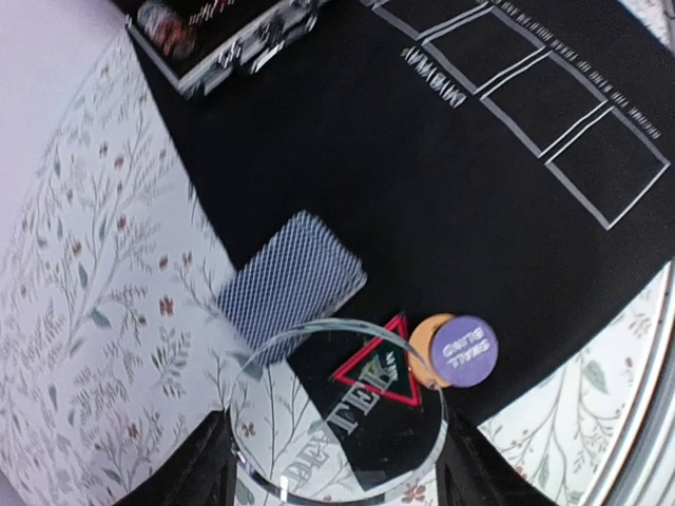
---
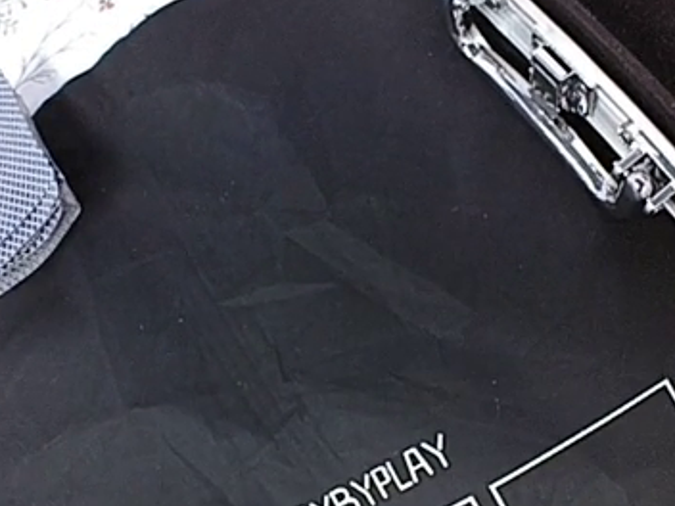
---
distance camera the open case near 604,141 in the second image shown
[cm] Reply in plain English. Its depth is about 21.0 centimeters.
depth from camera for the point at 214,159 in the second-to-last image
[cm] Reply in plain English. 30.0 centimeters.
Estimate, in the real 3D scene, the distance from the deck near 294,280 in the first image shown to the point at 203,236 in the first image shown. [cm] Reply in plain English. 10.3 centimeters
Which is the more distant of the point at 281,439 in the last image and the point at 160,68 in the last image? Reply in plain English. The point at 160,68 in the last image is further.
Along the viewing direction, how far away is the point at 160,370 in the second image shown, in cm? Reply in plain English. Somewhere near 24.5 centimeters.
